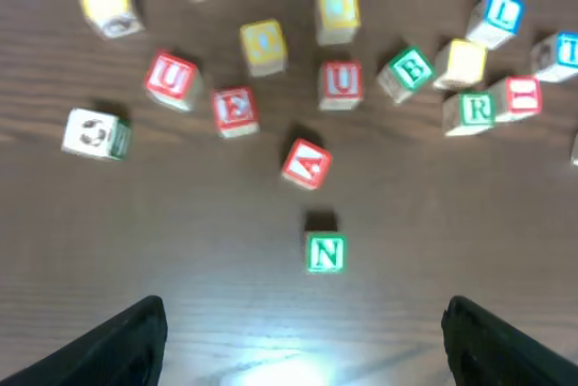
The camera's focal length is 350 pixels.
To shrink the gap between the patterned cube at pixel <260, 33> and the yellow-faced cube at pixel <460, 60>, which way in the picture should the patterned cube at pixel <260, 33> be slid, left or right?
right

If you cut the photo vertically between the green-lettered cube at pixel <408, 73> and the patterned cube at pixel <260, 33>, would the patterned cube at pixel <260, 33> be on the right-hand piece?
no

During a right-to-left gripper sweep in the camera's view, is the green-lettered cube at pixel <408, 73> reached after or before the gripper's present spot?
before

Starting at the middle of the photo, does the path to the yellow-faced cube at pixel <460, 60> head towards or away from the right border?
towards

